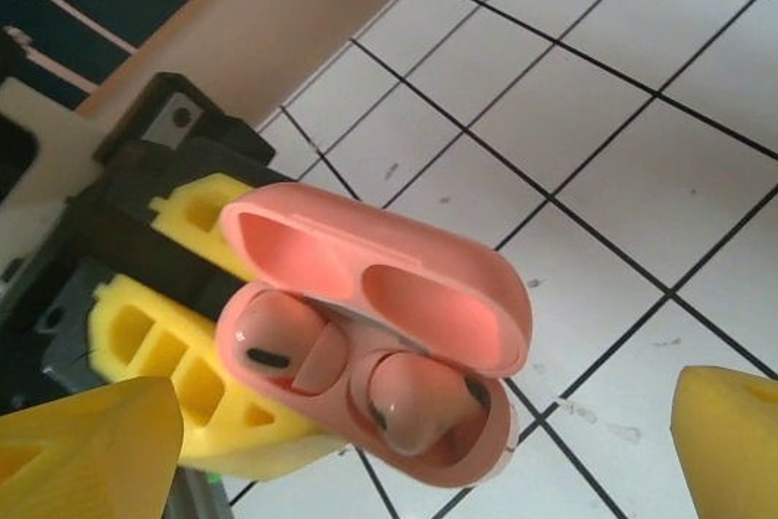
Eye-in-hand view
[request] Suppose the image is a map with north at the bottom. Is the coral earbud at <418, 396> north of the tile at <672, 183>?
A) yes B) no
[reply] A) yes
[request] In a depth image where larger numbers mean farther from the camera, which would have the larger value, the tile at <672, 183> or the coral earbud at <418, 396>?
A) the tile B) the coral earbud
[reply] A) the tile
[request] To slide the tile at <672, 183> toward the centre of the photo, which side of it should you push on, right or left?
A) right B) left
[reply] A) right
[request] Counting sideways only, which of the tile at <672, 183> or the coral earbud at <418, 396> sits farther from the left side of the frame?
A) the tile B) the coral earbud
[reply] A) the tile
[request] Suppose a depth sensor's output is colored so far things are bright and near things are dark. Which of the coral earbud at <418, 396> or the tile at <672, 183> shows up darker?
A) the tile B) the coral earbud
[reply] B) the coral earbud
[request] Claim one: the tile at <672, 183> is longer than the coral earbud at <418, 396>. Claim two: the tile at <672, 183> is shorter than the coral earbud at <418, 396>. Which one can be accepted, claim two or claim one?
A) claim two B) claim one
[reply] B) claim one
